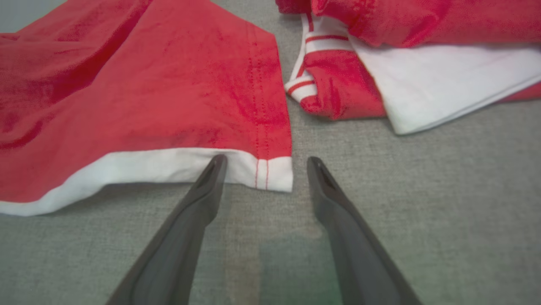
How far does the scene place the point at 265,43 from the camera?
0.127 meters

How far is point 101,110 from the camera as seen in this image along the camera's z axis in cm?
11.4

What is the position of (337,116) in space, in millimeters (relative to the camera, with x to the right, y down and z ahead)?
(34, -17, 103)

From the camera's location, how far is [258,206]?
99 mm

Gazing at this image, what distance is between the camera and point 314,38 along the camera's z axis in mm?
121

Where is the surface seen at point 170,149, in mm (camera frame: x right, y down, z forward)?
(-49, -1, 104)

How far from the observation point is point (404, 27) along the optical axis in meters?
0.100

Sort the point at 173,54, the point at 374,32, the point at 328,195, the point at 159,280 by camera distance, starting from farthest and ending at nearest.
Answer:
the point at 173,54
the point at 374,32
the point at 328,195
the point at 159,280

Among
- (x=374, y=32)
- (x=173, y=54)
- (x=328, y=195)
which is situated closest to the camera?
(x=328, y=195)

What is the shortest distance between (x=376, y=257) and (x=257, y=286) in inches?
2.06

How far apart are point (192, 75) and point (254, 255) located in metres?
0.105

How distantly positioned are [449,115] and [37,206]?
0.732 feet

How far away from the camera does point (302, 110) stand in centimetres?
11.6

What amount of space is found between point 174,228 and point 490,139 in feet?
0.472

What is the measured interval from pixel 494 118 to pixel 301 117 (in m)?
0.097

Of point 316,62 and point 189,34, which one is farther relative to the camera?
point 189,34

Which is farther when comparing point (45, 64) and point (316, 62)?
point (45, 64)

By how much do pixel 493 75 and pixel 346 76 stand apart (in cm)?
7.0

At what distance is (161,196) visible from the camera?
4.28 inches

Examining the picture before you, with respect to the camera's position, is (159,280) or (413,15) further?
(413,15)

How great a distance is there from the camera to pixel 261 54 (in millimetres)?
125

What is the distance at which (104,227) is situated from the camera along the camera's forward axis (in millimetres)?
107

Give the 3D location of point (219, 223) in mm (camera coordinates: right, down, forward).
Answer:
(-24, 35, 99)
